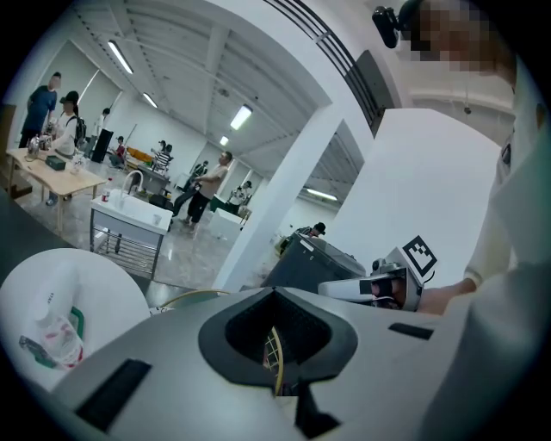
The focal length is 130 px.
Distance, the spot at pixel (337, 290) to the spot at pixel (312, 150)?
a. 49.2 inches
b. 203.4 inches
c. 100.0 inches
a
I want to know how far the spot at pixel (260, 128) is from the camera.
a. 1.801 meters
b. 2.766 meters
b
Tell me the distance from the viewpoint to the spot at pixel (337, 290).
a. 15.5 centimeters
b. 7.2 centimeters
a
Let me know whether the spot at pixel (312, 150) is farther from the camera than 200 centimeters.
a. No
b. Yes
a
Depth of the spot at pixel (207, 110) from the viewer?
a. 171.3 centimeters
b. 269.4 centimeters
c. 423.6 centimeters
b
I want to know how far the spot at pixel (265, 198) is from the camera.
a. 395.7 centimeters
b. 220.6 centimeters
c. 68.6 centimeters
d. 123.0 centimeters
d
